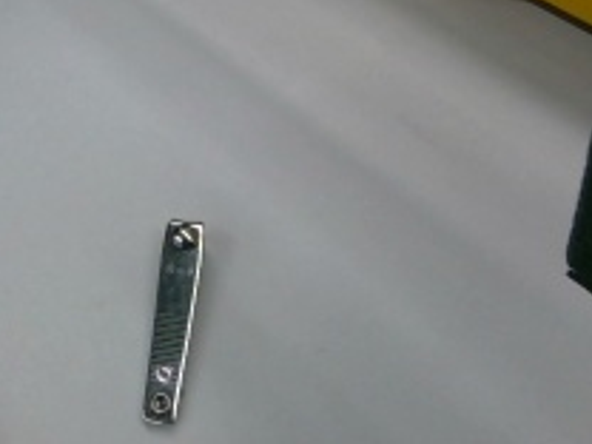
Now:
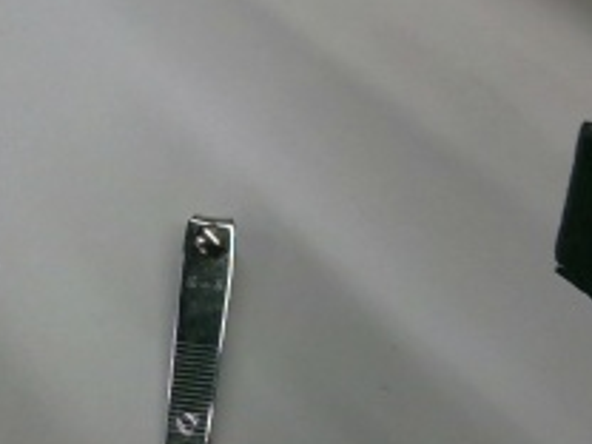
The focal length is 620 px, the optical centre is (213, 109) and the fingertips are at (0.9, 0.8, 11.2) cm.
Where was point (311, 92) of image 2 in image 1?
[269, 129]
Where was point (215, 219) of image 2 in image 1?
[188, 221]
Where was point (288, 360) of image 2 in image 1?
[245, 331]
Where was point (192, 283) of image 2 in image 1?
[170, 269]
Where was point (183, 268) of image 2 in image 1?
[161, 261]
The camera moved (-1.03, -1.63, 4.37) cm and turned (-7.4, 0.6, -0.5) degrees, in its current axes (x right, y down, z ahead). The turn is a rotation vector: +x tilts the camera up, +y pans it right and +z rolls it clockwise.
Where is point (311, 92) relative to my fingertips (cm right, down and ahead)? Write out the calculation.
Same point in image 1: (269, 129)
Lens distortion: small
With the camera's turn undone = (269, 129) rotated by (7.4, -0.6, 0.5) degrees = (263, 49)
Shift in x = 263 - 311 = -48 px
Pixels from centre = 263 - 213 = 50 px
Depth = (focal length * move right - pixels from centre * move ahead) / shift = (620 * (-1.03) - 50 * 4.37) / (-48) = (-638.6 - 218.5) / (-48) = -857.1 / (-48) = 17.9 cm
Right of the camera = (x - centre x) * depth / focal length = (311 - 213) * 17.9 / 620 = 2.8 cm
Down from the camera = (y - centre y) * depth / focal length = (92 - 109) * 17.9 / 620 = -0.5 cm
From the fingertips = (right, down, depth) - fingertips = (2.8, -0.5, 17.9) - (0.9, 0.8, 11.2) = (1.9, -1.3, 6.7) cm
If I closed now, would that point be between the fingertips? no
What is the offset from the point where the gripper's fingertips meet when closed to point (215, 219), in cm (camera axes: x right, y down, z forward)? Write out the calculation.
Same point in image 1: (188, 221)
Lens distortion: small
With the camera's turn undone = (188, 221) rotated by (7.4, -0.6, 0.5) degrees = (181, 140)
Shift in y = 140 - 219 = -79 px
Pixels from centre = 140 - 109 = 31 px
Depth = (focal length * move down - pixels from centre * move ahead) / shift = (620 * (-1.63) - 31 * 4.37) / (-79) = (-1010.6 - 135.47) / (-79) = -1146.07 / (-79) = 14.5 cm
Right of the camera = (x - centre x) * depth / focal length = (215 - 213) * 14.5 / 620 = 0.0 cm
Down from the camera = (y - centre y) * depth / focal length = (219 - 109) * 14.5 / 620 = 2.6 cm
From the fingertips = (right, down, depth) - fingertips = (0.0, 2.6, 14.5) - (0.9, 0.8, 11.2) = (-0.9, 1.8, 3.3) cm
If I closed now, would that point be between the fingertips? no
